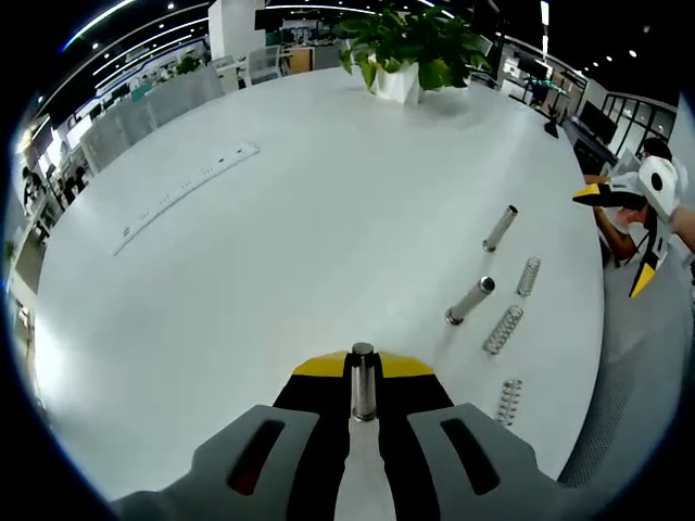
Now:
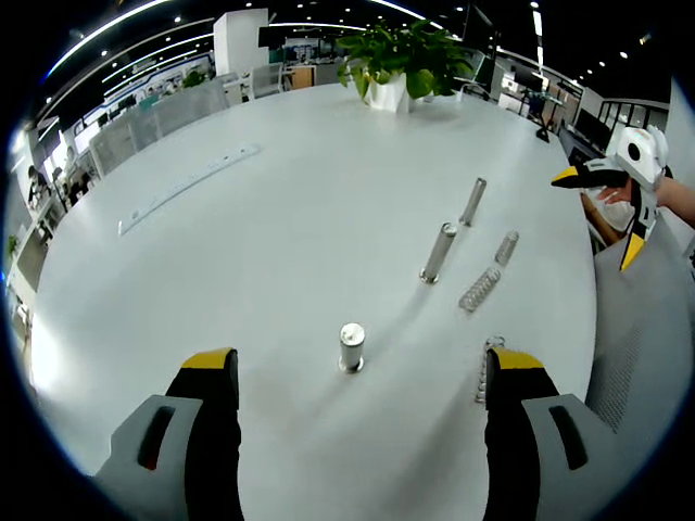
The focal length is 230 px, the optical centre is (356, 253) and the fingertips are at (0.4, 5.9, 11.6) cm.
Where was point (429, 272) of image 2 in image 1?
[456, 315]
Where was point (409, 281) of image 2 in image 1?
[434, 317]
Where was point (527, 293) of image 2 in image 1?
[544, 327]
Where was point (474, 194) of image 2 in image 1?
[502, 221]
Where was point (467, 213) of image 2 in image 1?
[492, 238]
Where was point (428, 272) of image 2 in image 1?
[455, 315]
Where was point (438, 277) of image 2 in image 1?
[464, 318]
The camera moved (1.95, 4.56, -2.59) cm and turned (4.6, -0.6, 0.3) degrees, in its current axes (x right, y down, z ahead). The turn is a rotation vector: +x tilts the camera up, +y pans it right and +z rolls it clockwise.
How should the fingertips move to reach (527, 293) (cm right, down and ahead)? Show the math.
Same point in image 1: (544, 327)
Lens distortion: too large to triangulate
Depth ≈ 18.2 cm
Right of the camera ≈ 17.2 cm
Down from the camera ≈ 4.0 cm
Offset = (right, down, depth) - fingertips = (17.2, 4.0, 18.2) - (0.4, 5.9, 11.6) = (16.8, -1.9, 6.6) cm
Would closing now pinch that exact spot? no
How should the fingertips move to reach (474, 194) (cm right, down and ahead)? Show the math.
Same point in image 1: (502, 221)
Lens distortion: noticeable, but triangulation still works here
With the camera's turn undone = (502, 221) rotated by (-4.6, 0.6, -0.3) degrees = (504, 239)
Parallax in y = 239 - 194 = 45 px
Pixels from centre = 239 - 253 = -14 px
Depth = (focal length · move down - pixels from centre · move ahead) / parallax = (230 · 4.56 - (-14) · (-2.59)) / 45 = (1048.8 - 36.26) / 45 = 1012.54 / 45 = 22.5 cm
Right of the camera ≈ 13.0 cm
Down from the camera ≈ -6.5 cm
Offset = (right, down, depth) - fingertips = (13.0, -6.5, 22.5) - (0.4, 5.9, 11.6) = (12.6, -12.4, 10.9) cm
Would closing now pinch that exact spot? no
